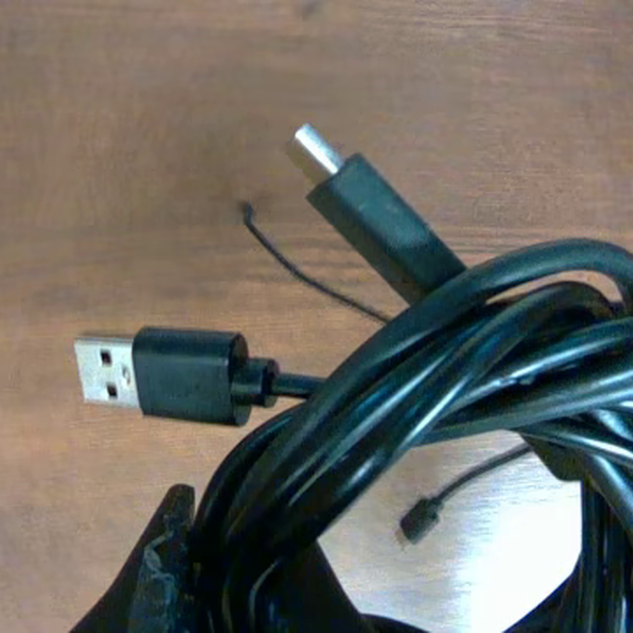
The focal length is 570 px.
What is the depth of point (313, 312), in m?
0.335
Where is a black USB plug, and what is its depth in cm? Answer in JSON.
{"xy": [181, 375], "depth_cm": 10.0}
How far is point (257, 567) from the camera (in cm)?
8.0
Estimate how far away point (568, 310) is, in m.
0.084
